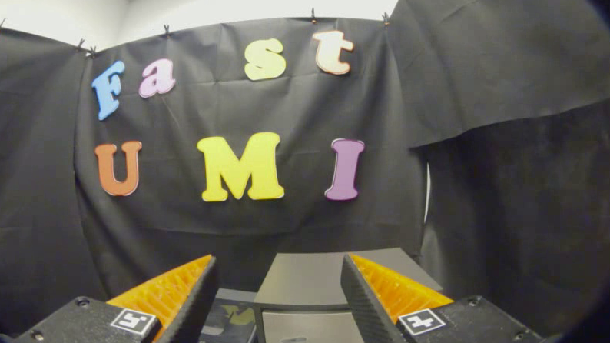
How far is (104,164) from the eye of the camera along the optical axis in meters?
0.979

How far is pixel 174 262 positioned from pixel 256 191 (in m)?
0.616

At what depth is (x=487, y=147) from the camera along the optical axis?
0.614 metres

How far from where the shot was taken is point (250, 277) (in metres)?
1.052

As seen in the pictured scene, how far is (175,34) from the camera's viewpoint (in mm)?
999

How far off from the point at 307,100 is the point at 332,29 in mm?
474

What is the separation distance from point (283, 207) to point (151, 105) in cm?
84.2

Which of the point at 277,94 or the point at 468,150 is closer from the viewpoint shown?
the point at 468,150

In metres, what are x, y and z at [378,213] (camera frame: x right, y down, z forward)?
(0.315, 0.205, 1.015)

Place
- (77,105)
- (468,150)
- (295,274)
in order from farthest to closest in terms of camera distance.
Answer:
(77,105)
(468,150)
(295,274)

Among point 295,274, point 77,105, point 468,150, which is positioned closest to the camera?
point 295,274

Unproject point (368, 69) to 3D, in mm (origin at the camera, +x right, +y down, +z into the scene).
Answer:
(296, -521, 1006)

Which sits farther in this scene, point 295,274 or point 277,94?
point 277,94

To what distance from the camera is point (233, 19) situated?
41.07 inches

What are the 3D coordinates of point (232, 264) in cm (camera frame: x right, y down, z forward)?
(-32.8, 49.8, 104.2)

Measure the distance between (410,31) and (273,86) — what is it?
65.5 centimetres

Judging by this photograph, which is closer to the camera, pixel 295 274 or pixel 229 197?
pixel 295 274

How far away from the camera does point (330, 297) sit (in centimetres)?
45.4

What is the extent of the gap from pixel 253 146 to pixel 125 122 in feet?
2.331

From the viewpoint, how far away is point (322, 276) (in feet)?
1.822

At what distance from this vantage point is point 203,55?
3.284ft

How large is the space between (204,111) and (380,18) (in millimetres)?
1080

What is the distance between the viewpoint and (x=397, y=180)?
987 millimetres
